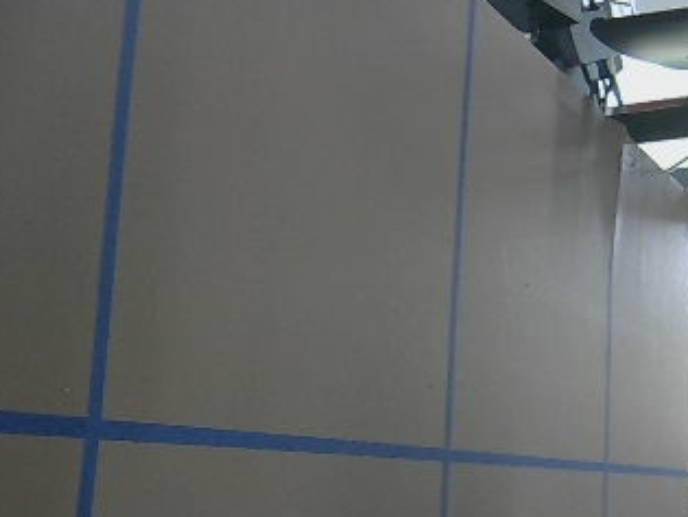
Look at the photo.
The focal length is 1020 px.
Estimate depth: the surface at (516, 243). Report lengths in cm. It's 95.9 centimetres away.
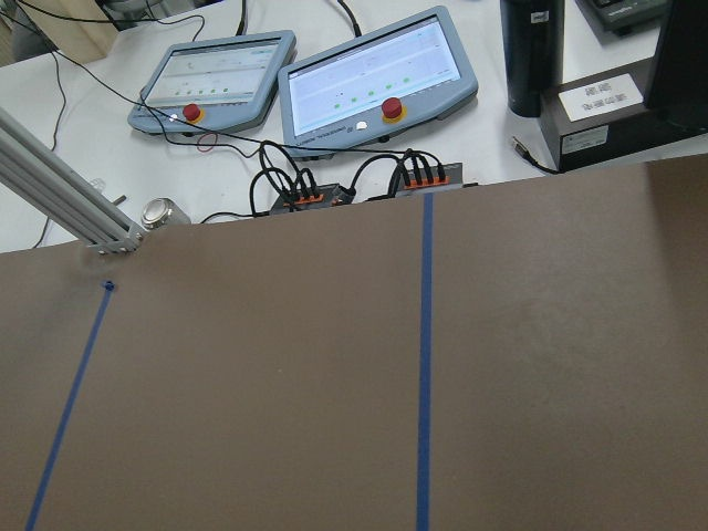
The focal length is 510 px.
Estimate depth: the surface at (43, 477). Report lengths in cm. It's 48.2 centimetres away.
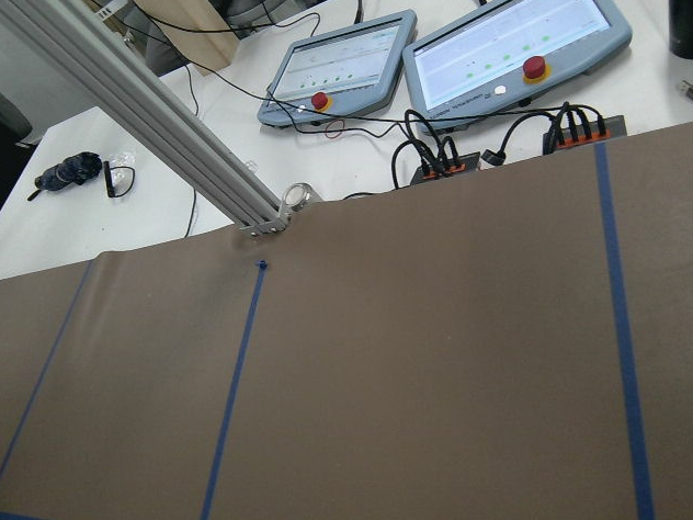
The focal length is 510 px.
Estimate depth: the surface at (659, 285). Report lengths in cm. It's 41.1 centimetres away.
